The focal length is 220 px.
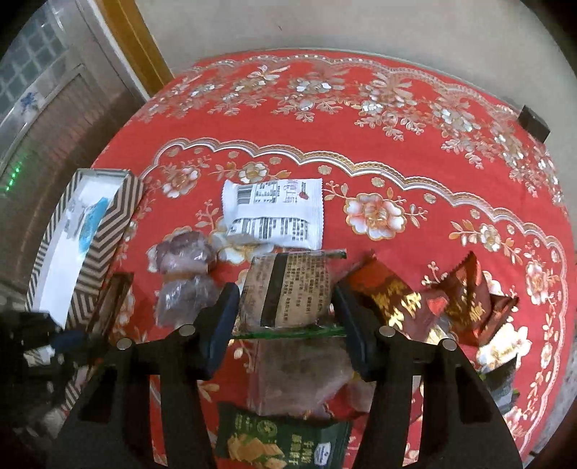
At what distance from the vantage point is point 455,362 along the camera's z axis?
0.167ft

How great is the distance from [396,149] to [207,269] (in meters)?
0.21

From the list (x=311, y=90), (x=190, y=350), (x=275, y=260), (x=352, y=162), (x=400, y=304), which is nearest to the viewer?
(x=190, y=350)

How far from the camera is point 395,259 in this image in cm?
15.2

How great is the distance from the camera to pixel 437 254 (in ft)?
0.48

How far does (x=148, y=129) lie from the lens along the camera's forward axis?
305mm

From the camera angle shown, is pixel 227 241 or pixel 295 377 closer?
pixel 295 377

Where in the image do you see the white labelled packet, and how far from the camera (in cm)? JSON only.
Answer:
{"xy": [271, 213], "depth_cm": 16.4}

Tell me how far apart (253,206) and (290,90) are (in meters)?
0.21

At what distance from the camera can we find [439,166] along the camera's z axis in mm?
177

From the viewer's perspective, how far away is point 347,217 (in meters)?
0.17

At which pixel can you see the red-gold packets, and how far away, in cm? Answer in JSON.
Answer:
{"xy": [433, 299], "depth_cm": 9.8}

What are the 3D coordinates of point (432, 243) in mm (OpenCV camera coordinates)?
(118, 6, 151)

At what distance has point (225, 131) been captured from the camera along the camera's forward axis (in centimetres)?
24.7

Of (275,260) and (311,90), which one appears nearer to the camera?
(275,260)

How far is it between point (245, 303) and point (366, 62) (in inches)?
16.49

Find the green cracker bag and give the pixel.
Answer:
(281,444)

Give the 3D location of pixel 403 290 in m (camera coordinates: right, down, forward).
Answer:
(0.062, 0.029, 0.104)

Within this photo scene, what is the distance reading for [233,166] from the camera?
218 mm

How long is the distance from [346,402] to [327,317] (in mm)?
83
